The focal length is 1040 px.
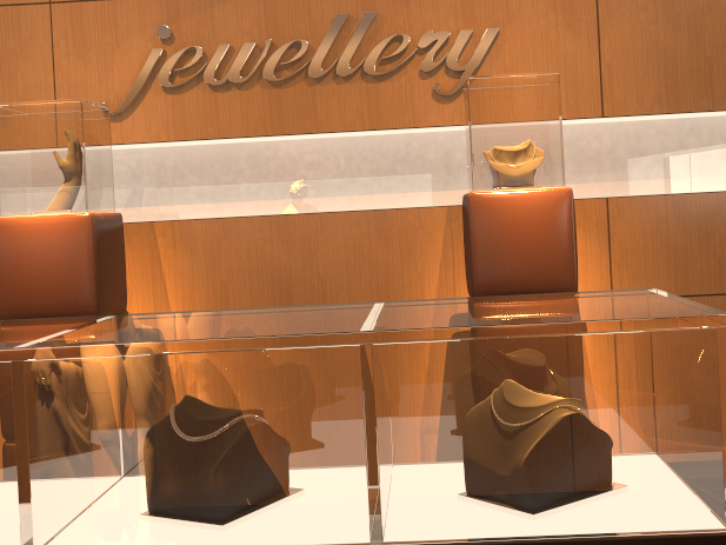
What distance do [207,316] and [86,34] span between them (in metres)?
3.49

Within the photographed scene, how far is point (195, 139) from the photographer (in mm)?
5327

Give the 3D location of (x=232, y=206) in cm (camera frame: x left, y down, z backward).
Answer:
(67, -34, -534)

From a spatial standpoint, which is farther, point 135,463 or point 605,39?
point 605,39

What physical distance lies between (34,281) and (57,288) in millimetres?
103

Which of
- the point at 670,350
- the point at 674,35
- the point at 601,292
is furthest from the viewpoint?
the point at 674,35

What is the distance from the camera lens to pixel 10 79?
5357mm

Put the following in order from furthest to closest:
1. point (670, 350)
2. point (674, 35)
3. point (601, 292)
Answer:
point (674, 35) > point (601, 292) > point (670, 350)

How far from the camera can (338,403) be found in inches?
72.0

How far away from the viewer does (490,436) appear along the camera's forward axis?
1.82m

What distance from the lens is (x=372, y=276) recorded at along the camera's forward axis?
5.31 m

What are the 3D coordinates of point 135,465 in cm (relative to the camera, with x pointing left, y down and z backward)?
(40, 34, -186)

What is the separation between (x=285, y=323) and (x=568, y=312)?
1.78 ft

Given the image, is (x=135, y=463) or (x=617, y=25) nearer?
(x=135, y=463)

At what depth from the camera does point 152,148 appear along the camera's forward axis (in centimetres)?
535

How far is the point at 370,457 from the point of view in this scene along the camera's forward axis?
6.01 ft

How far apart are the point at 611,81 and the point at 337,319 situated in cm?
355

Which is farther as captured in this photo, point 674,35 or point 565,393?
point 674,35

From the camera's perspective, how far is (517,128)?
446 centimetres

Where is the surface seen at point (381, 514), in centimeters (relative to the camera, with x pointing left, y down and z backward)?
(-3, 42, -184)

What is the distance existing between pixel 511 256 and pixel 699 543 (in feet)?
8.86

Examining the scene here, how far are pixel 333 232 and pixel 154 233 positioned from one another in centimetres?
92

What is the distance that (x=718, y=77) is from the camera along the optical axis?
5149 mm
